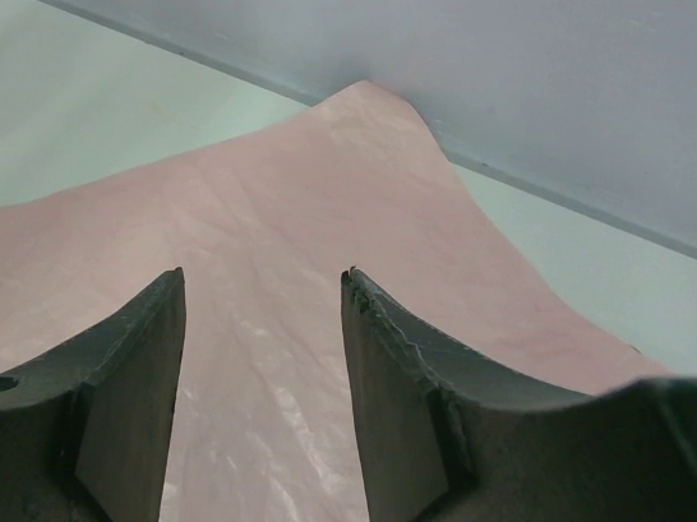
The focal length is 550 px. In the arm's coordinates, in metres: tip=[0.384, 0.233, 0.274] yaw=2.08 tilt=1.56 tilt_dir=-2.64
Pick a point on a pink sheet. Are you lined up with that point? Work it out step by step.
Pink sheet: pixel (324, 195)
Going straight down, the gripper lands at: (212, 496)
Offset right in the picture ≈ 0.089 m
Offset up in the picture ≈ 0.256 m
Picture right, in the arm's axes = (cos(yaw), sin(yaw)) = (cos(2.08), sin(2.08)) = (-0.487, 0.873)
Picture up, in the arm's axes = (-sin(yaw), cos(yaw)) = (-0.873, -0.487)
Move = offset right · picture right + offset up · picture up = 0.089 · (-0.487, 0.873) + 0.256 · (-0.873, -0.487) = (-0.267, -0.047) m
Goal = tip + move = (0.384, 0.233) + (-0.267, -0.047) = (0.117, 0.186) m
Length of the move = √((-0.267)² + (-0.047)²) = 0.271 m
Lined up (within 0.02 m)? 0.271 ≥ 0.02, so no
